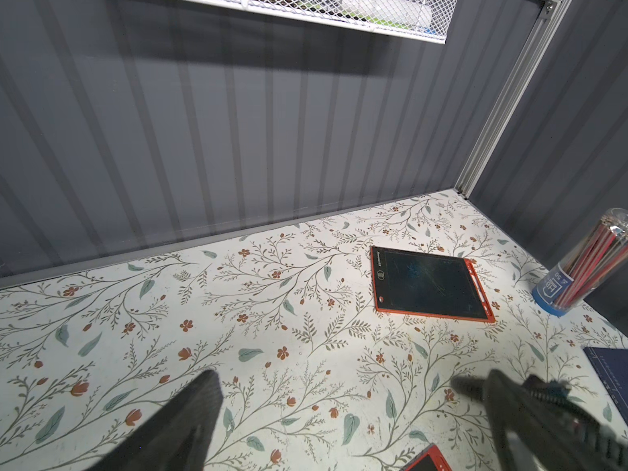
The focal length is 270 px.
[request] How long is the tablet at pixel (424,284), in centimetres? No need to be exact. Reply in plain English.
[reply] 22 cm.
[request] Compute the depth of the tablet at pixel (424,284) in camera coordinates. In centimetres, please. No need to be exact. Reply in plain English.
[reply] Around 52 cm.
